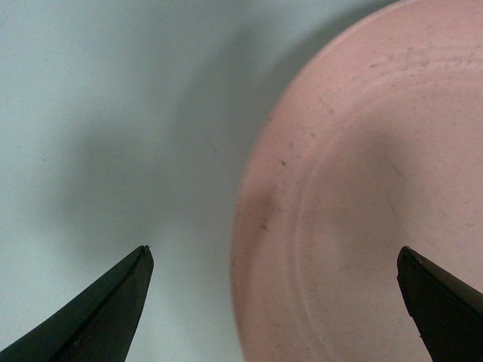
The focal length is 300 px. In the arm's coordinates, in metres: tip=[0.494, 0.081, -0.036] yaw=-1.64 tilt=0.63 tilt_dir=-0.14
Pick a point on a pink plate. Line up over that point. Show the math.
Pink plate: at (361, 188)
Where the gripper would land: (258, 242)
Gap right in the image ≈ 0.050 m
Gap up in the image ≈ 0.025 m
Image right, in the arm's axes = (cos(yaw), sin(yaw)) = (cos(-1.64), sin(-1.64)) = (-0.069, -0.998)
Image up, in the arm's axes = (-sin(yaw), cos(yaw)) = (0.998, -0.069)
Move = gap right · image right + gap up · image up = 0.050 · (-0.069, -0.998) + 0.025 · (0.998, -0.069) = (0.021, -0.052) m
New position = tip + move = (0.494, 0.081) + (0.021, -0.052) = (0.515, 0.029) m
Length of the move = √(0.021² + (-0.052)²) = 0.056 m
Lined up to begin with (within 0.02 m)? 0.056 ≥ 0.02, so no
